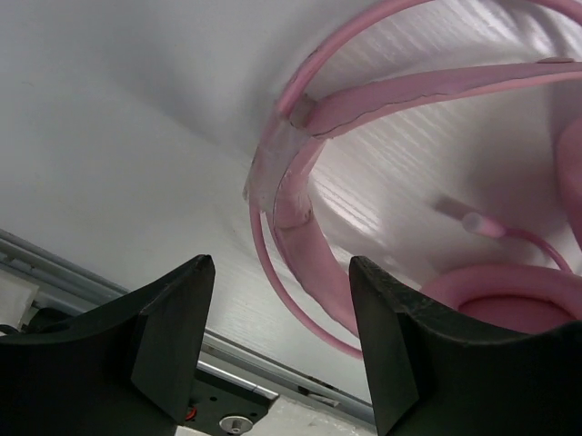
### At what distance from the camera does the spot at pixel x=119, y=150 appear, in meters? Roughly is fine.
0.18

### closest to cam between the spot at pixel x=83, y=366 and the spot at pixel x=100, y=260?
spot at pixel x=83, y=366

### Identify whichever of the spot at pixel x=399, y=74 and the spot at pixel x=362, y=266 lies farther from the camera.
spot at pixel x=399, y=74

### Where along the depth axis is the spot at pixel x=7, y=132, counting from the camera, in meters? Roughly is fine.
0.18

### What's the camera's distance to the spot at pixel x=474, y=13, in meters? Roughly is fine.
0.15

